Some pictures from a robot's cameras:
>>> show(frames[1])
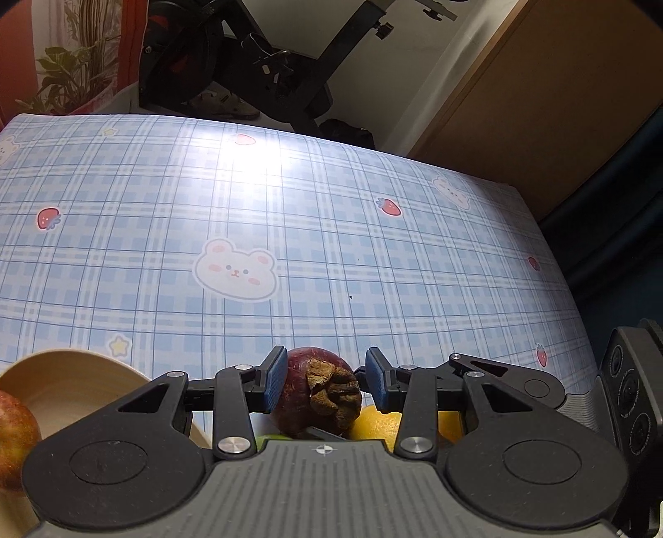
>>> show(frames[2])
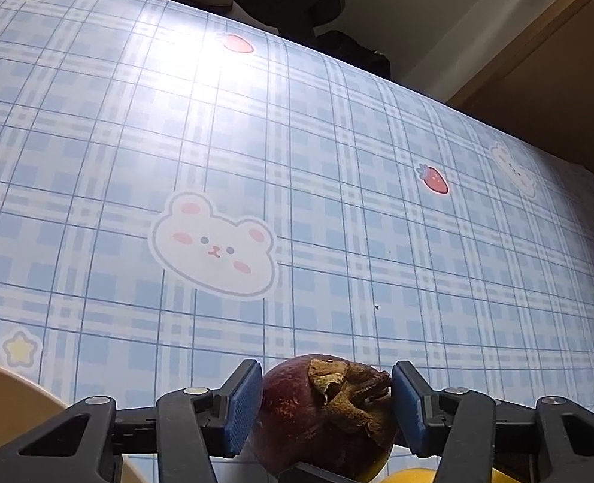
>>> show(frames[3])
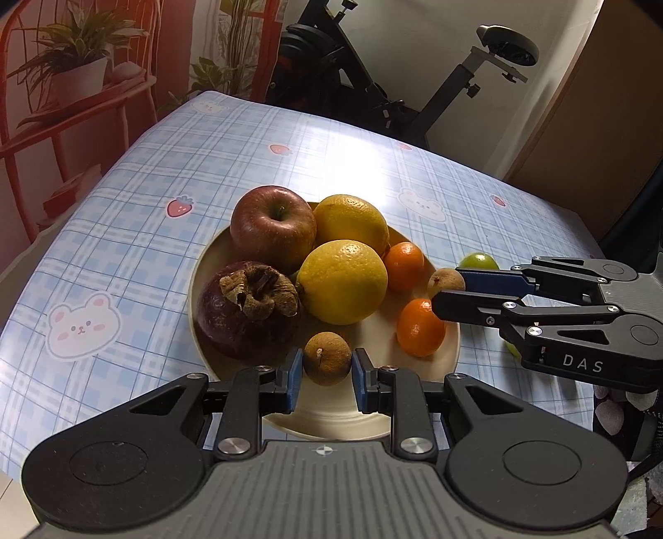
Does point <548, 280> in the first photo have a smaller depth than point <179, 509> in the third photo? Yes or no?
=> No
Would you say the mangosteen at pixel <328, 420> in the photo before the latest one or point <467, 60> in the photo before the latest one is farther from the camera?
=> point <467, 60> in the photo before the latest one
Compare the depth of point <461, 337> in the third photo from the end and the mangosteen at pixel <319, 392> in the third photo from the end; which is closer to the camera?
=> mangosteen at pixel <319, 392> in the third photo from the end
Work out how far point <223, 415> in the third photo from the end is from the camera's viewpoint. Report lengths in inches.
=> 2.8
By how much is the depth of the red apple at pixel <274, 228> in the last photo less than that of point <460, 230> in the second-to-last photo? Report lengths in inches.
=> 4.9
